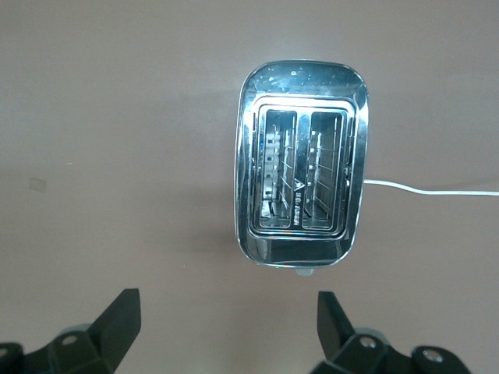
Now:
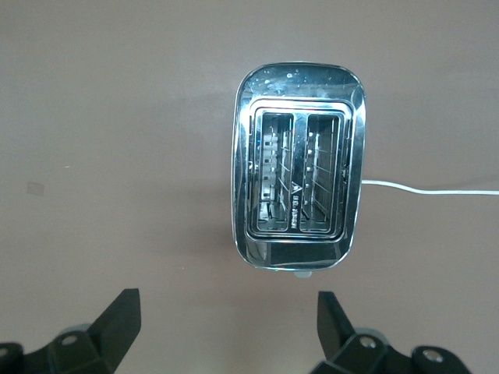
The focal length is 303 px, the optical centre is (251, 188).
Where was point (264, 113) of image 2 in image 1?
[268, 110]
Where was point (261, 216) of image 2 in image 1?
[263, 214]
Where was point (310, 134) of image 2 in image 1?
[313, 132]
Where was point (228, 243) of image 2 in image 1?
[230, 242]
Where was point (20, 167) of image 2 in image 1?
[23, 163]
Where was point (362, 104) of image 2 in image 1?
[365, 103]
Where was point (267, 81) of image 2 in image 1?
[271, 78]
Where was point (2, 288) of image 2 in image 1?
[3, 284]
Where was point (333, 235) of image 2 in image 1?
[335, 233]
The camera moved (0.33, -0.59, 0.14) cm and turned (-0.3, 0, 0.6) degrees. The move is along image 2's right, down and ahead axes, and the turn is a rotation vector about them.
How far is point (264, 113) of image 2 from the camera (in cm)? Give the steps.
Match in image 1: (268, 110)
Lens distortion: small
Without the rotation = (268, 110) rotated by (0.3, 0, -0.6) degrees = (267, 108)
Disparity in y = 108 - 113 = -5 px, too small to triangulate
Estimated depth: about 34.3 cm
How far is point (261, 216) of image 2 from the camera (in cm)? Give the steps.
Match in image 1: (263, 214)
Lens distortion: small
Without the rotation = (263, 214) rotated by (0.3, 0, -0.6) degrees = (263, 212)
Disparity in y = 212 - 216 = -4 px, too small to triangulate
Estimated depth: about 41.1 cm
